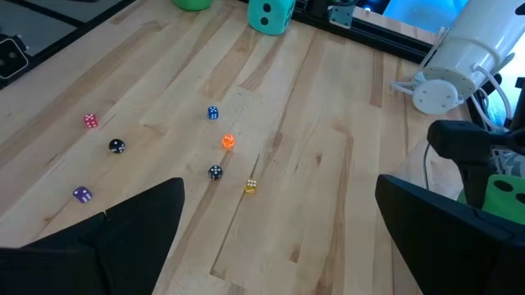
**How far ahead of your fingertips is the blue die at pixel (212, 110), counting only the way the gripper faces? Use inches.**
11.5 in

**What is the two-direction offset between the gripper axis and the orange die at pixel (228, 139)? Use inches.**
left: 2.2 in, down: 2.6 in

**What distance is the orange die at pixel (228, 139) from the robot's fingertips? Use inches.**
10.6 in

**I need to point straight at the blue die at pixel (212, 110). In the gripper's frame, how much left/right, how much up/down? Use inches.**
left: 3.3 in, down: 1.4 in

